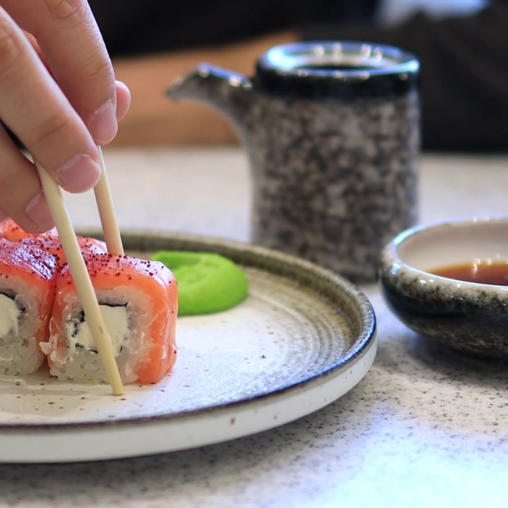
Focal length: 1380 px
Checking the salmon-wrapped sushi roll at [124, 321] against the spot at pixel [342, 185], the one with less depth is the salmon-wrapped sushi roll at [124, 321].
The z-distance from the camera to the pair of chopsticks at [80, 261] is 47.2 cm.
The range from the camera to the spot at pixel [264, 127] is 60.8 cm.
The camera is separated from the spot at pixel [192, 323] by 54.6 cm.
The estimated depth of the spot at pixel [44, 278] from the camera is 49.5 cm.
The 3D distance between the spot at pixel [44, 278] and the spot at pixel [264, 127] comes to 15.6 cm.
